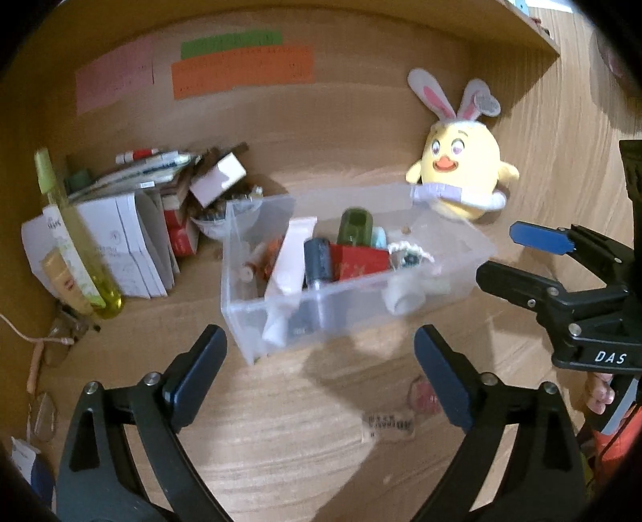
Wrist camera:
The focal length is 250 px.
In this picture, how far from the camera is the surface at column 294, row 455 (cm)?
Answer:
About 13.6 centimetres.
Depth to the surface at column 422, row 140, please. (Unit: cm)
Answer:
About 40.8 centimetres from the camera.
The surface at column 346, row 221 is it farther from camera than the surface at column 187, row 337? (Y/N)
Answer:
Y
I need to know which is nearer the camera, the surface at column 225, row 324 or the surface at column 198, row 444.
Answer:
Going with the surface at column 198, row 444.
Checking: how far is the surface at column 492, row 253 from my camera right now (cm)?
Answer:
Somewhere near 20.4 centimetres.
